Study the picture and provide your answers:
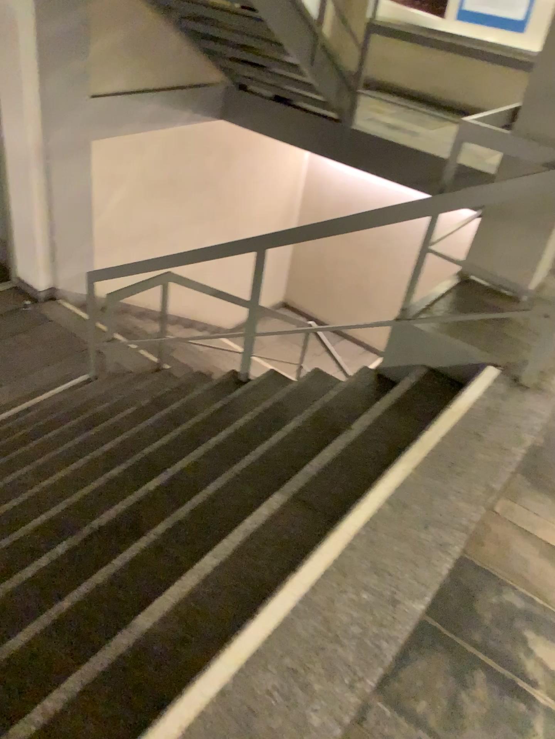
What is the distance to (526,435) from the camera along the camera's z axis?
7.52ft

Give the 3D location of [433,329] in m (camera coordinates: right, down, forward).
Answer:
(0.77, -0.16, 2.97)

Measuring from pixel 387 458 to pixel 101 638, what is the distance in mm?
1144

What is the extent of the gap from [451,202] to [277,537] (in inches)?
59.7

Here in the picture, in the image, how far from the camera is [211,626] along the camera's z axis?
1.68 meters

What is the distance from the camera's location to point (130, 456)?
9.53 feet

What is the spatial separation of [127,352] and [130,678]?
3.43 meters

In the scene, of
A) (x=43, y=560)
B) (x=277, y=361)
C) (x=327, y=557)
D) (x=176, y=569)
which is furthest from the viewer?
(x=277, y=361)

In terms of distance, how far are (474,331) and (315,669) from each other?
6.46 feet

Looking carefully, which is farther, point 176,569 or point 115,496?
point 115,496

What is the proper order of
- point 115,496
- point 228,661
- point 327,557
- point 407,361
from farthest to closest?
point 407,361 > point 115,496 > point 327,557 > point 228,661

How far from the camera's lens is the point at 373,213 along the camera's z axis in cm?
286

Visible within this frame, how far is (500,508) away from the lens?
6.53 feet

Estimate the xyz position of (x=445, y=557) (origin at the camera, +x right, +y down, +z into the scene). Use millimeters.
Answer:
(495, 575, 1791)

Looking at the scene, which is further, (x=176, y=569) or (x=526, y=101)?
(x=526, y=101)

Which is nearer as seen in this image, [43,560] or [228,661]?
[228,661]

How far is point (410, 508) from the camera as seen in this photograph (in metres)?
1.94

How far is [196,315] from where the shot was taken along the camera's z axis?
196 inches

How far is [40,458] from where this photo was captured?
128 inches

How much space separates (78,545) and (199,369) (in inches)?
78.8

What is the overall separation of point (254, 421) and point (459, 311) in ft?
3.87

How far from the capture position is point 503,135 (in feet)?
8.24

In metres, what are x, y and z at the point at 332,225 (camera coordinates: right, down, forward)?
(0.27, -0.65, 2.92)
